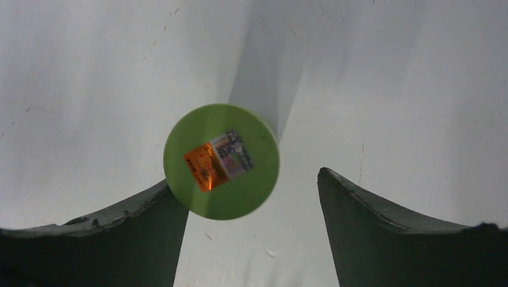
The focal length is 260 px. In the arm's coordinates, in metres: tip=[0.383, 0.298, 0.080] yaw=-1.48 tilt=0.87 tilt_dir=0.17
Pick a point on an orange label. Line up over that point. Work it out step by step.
Orange label: at (202, 159)
Where the gripper would land: (255, 174)
Offset right in the image ~ -0.018 m
Offset up in the image ~ 0.012 m
Image right, in the arm's axes = (cos(yaw), sin(yaw)) = (cos(-1.48), sin(-1.48)) = (0.091, -0.996)
Image up, in the arm's axes = (-sin(yaw), cos(yaw)) = (0.996, 0.091)
Move = offset right * image right + offset up * image up = -0.018 * (0.091, -0.996) + 0.012 * (0.996, 0.091) = (0.010, 0.019) m
Target = tip + move = (0.383, 0.298) + (0.010, 0.019) = (0.393, 0.317) m
Length of the move = sqrt(0.010**2 + 0.019**2) = 0.021 m
Lined up already (within 0.02 m)? 0.021 >= 0.02, so no
